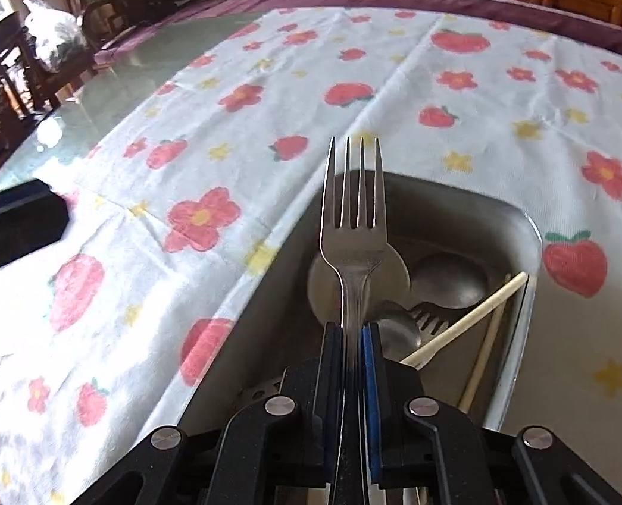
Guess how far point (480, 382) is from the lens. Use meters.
0.169 m
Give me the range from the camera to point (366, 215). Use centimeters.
15.4 cm
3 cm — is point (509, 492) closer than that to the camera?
nope
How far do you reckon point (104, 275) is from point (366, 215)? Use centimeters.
23.8 cm
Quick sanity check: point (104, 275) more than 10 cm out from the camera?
yep
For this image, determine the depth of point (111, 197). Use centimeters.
34.0 cm
